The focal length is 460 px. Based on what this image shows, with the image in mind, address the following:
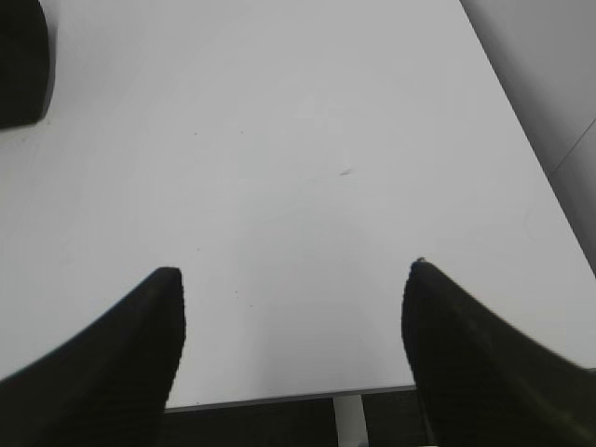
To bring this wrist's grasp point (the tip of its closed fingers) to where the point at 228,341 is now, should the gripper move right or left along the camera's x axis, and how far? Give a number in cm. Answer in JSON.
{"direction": "left", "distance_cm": 4.8}

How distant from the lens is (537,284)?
1.118 ft

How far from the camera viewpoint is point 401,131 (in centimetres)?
41.1

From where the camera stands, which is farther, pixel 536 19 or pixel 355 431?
pixel 355 431

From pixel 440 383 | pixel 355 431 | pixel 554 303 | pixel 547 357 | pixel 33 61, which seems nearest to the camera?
pixel 547 357

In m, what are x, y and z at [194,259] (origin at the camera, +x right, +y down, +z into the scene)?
(-0.080, 0.040, 0.345)

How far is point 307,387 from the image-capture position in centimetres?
30.0

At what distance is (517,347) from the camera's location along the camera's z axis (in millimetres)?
80

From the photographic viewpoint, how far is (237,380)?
302 millimetres

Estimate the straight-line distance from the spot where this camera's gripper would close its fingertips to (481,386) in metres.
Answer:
0.05

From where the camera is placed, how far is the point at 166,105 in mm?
420

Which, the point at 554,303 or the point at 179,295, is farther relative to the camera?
the point at 554,303

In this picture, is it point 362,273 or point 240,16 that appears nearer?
point 362,273

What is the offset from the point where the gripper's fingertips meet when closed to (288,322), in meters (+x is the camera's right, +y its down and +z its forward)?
(-0.007, 0.056, 0.201)

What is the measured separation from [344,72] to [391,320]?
0.810ft

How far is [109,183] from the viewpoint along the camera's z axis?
14.84 inches

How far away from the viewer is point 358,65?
1.486 feet

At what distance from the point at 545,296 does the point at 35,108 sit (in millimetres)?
444

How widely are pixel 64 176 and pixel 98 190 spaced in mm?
33

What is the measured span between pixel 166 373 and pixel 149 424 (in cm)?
1.2

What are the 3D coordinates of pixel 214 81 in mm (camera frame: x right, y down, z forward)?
(-82, -119, 437)

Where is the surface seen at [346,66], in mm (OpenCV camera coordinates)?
(46, -138, 452)

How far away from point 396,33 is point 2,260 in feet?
1.35

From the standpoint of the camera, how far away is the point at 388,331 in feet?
1.05

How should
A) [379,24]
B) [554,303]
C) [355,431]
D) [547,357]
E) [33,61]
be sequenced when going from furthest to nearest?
[355,431] → [379,24] → [33,61] → [554,303] → [547,357]

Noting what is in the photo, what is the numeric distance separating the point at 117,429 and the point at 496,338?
6.8cm

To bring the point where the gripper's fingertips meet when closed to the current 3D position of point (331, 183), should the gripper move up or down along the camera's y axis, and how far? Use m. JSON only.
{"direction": "up", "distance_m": 0.044}
